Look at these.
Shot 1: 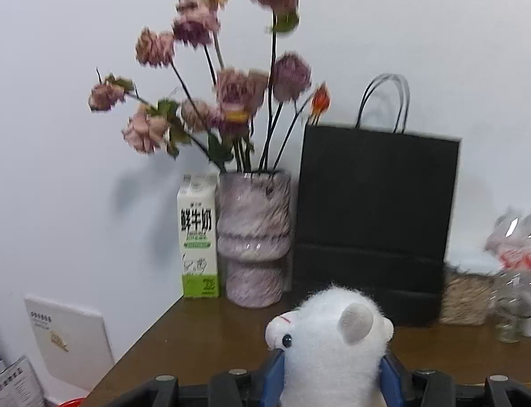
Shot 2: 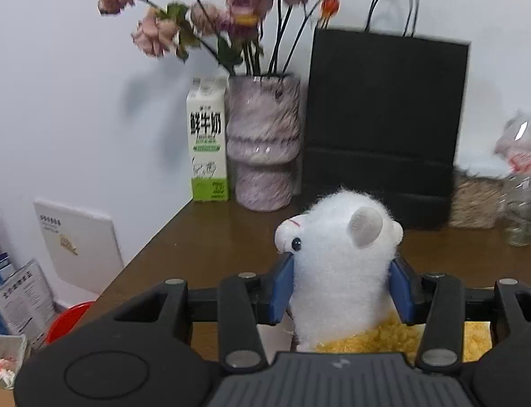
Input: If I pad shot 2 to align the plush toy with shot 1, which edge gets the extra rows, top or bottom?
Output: Top
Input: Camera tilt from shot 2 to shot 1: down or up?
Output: Up
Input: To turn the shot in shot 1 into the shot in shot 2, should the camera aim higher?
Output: No
